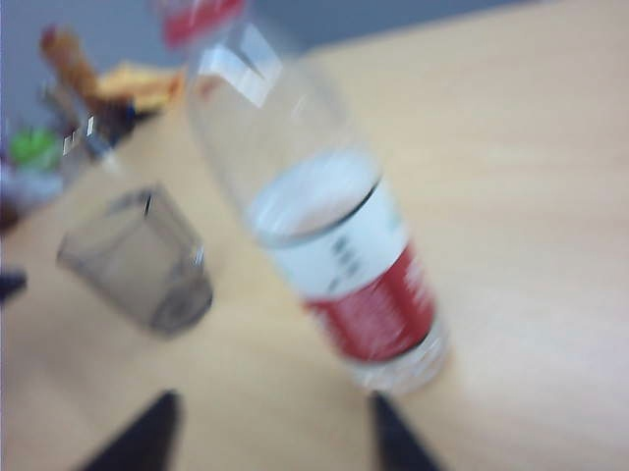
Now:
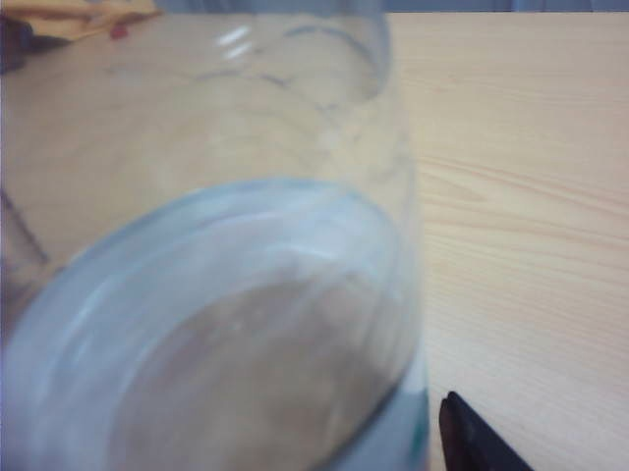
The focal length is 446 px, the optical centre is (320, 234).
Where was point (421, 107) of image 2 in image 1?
[438, 97]
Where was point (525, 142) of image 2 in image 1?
[515, 107]
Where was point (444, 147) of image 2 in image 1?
[456, 123]
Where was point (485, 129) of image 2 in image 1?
[486, 103]
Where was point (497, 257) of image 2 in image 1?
[490, 189]
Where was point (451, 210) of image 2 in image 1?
[460, 166]
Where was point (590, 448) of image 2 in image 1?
[539, 280]
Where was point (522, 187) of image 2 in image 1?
[511, 140]
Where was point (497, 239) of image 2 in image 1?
[491, 178]
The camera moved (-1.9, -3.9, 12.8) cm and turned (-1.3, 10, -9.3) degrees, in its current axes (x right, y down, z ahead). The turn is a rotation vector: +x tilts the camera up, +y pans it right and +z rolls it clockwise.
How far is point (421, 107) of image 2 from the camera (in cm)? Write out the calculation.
Same point in image 1: (438, 97)
Lens distortion: small
With the camera's turn undone = (438, 97) rotated by (1.3, -10, 9.3) degrees = (379, 105)
Parallax in x = 379 - 421 = -42 px
Pixels from centre = 379 - 320 = 59 px
Depth = (focal length · move right - pixels from centre · move ahead) / parallax = (446 · (-1.9) - 59 · 12.8) / (-42) = (-847.4 - 755.2) / (-42) = -1602.6 / (-42) = 38.2 cm
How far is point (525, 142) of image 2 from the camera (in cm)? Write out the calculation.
Same point in image 1: (515, 107)
Lens distortion: small
With the camera's turn undone = (515, 107) rotated by (1.3, -10, 9.3) degrees = (446, 129)
Parallax in x = 446 - 525 = -79 px
Pixels from centre = 446 - 320 = 126 px
Depth = (focal length · move right - pixels from centre · move ahead) / parallax = (446 · (-1.9) - 126 · 12.8) / (-79) = (-847.4 - 1612.8) / (-79) = -2460.2 / (-79) = 31.1 cm
